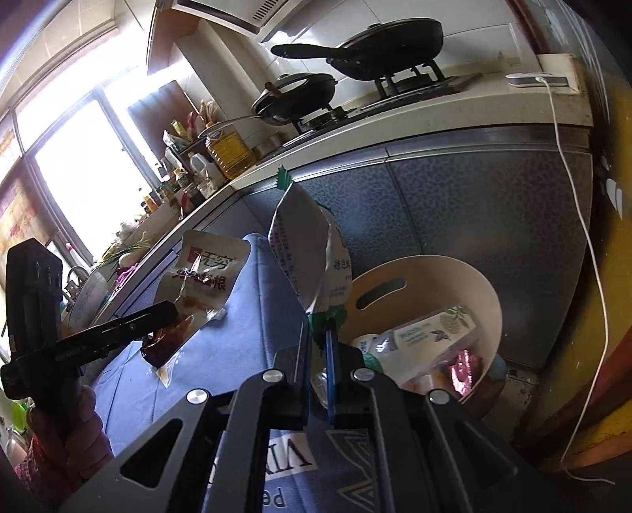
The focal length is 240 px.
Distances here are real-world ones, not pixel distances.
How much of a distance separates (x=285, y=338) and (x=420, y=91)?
522 mm

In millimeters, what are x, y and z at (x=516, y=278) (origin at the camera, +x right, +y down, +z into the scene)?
(383, 19, 353)

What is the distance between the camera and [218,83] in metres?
0.982

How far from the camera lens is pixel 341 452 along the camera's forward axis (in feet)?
0.558

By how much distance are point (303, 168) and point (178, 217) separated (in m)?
1.001

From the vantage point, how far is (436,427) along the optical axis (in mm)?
53

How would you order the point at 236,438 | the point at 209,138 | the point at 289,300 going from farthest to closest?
the point at 209,138 → the point at 289,300 → the point at 236,438

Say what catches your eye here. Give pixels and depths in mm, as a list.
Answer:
- plastic bottle (379, 349): 214 mm
- round tan bin (484, 300): 211 mm
- green-and-white wrapper (306, 256): 111 mm

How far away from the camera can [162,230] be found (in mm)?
1190

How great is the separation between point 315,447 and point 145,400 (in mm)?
353

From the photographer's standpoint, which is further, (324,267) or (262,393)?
(324,267)

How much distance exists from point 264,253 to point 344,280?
375 mm

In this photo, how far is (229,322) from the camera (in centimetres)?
31.2

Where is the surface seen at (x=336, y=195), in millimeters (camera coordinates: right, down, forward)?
(45, -180, 578)

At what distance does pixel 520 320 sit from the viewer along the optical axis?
40.1 cm

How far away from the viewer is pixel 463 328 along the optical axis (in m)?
0.230

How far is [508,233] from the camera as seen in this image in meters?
0.315

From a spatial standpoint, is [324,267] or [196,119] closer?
[324,267]
